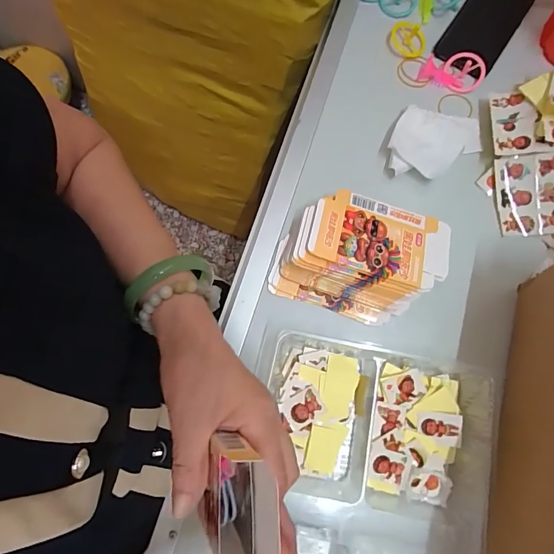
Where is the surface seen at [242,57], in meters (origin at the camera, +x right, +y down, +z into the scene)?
(-0.054, -0.347, 0.571)

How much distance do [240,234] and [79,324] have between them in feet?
2.749

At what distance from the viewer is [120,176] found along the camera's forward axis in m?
0.323

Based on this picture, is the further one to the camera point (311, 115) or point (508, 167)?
point (311, 115)

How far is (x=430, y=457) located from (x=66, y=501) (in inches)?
12.07

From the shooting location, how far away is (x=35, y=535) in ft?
0.657

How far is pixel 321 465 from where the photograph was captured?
0.370 metres

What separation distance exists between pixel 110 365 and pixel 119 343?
0.63 inches

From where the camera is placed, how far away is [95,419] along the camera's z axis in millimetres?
234

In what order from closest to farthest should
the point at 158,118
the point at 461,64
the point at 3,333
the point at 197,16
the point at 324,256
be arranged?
the point at 3,333 < the point at 324,256 < the point at 461,64 < the point at 197,16 < the point at 158,118

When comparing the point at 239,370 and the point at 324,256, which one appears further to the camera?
the point at 324,256

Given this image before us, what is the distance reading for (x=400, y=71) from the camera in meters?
0.476

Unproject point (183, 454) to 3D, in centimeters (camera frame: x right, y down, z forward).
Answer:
(-5.8, 10.9, 23.1)

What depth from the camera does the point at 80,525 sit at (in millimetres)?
227

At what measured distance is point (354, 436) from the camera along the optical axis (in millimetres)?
380

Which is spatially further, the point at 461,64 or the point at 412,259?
the point at 461,64

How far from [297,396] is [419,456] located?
0.413 ft

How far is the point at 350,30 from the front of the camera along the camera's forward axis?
0.476 metres

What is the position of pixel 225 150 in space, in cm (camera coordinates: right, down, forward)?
(-11.1, -27.4, 78.8)

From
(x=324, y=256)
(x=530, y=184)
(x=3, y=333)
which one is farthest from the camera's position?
(x=530, y=184)

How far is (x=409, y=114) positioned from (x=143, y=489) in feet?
1.596

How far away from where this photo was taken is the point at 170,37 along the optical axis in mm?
597

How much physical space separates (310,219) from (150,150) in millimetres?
675
